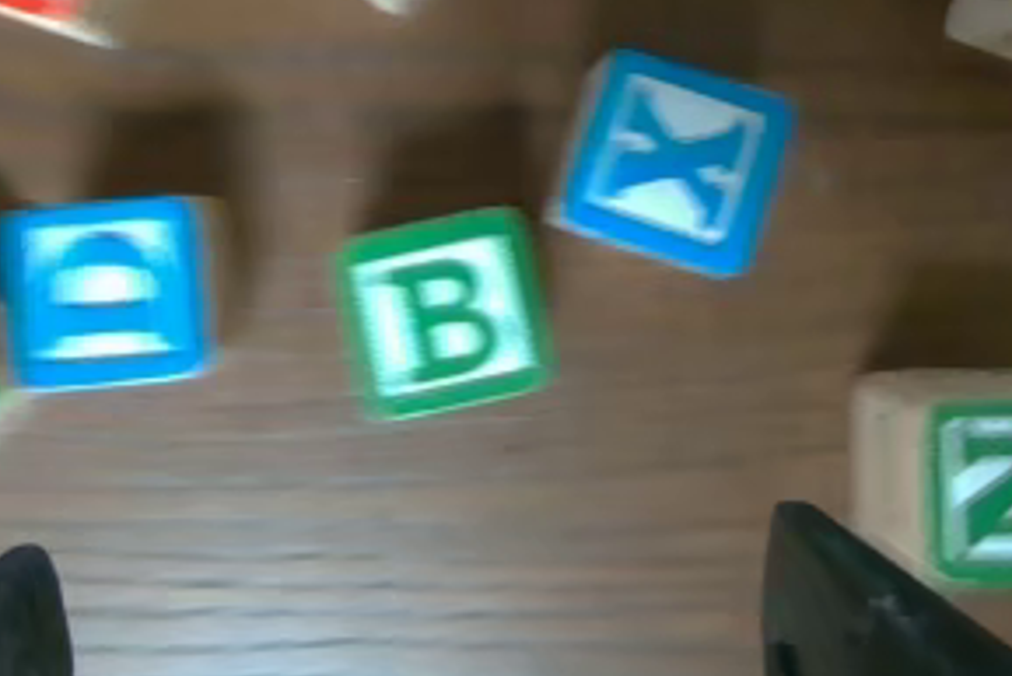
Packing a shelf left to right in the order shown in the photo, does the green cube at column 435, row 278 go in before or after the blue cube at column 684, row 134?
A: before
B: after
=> A
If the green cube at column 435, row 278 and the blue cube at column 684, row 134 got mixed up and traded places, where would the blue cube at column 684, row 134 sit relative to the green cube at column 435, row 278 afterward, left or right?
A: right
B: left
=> B
